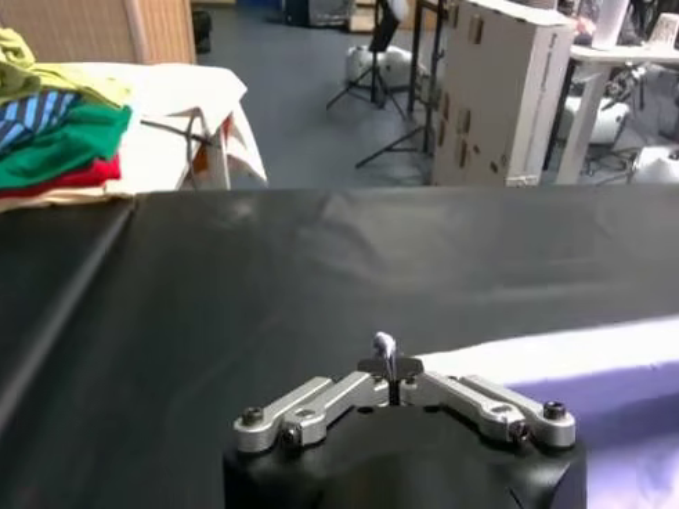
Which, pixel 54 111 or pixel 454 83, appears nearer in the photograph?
pixel 54 111

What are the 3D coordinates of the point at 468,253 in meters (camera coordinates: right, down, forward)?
(0.128, -0.001, 0.442)

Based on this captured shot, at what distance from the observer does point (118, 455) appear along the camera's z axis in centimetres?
27.7

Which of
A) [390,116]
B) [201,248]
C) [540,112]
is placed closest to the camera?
[201,248]

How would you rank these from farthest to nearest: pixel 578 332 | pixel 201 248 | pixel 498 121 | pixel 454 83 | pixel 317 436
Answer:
pixel 454 83 > pixel 498 121 > pixel 201 248 > pixel 578 332 > pixel 317 436

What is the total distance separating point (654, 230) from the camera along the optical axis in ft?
1.56

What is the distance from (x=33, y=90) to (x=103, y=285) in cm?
29.1

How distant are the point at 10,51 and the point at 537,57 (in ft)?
3.57

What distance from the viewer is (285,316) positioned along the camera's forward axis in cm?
37.4

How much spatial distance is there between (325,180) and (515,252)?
1.90 meters

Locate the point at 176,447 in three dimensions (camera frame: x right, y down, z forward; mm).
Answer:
(-98, 117, 281)

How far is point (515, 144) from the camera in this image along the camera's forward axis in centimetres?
125.5

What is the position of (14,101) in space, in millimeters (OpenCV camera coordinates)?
(-361, -170, 529)

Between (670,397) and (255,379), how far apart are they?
11.55 inches

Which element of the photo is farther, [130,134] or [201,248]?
[130,134]

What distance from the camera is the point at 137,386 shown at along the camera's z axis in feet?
1.04

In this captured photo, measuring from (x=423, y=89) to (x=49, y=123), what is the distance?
291.6 centimetres

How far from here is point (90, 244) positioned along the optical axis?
45.5 centimetres

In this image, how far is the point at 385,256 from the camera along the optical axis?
17.24 inches

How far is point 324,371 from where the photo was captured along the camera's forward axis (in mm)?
327

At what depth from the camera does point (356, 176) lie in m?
2.34

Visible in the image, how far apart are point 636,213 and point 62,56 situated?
2.02m

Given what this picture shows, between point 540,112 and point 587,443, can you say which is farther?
point 540,112
